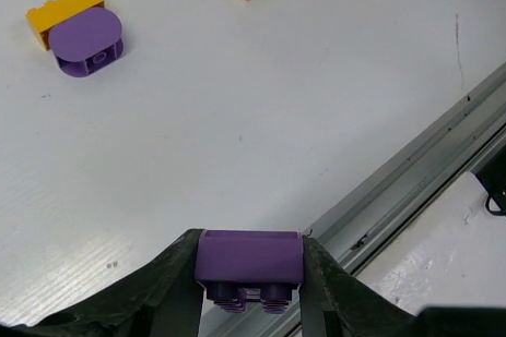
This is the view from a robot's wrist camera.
### Fingers open to 0.04 m. Is the purple rounded brick at 85,43 narrow enough for them?
(A) Yes (B) No
(B) No

### Does the purple rounded brick at 85,43 need to be pushed right or left to be horizontally centred in the photo?
(A) left (B) right
(B) right

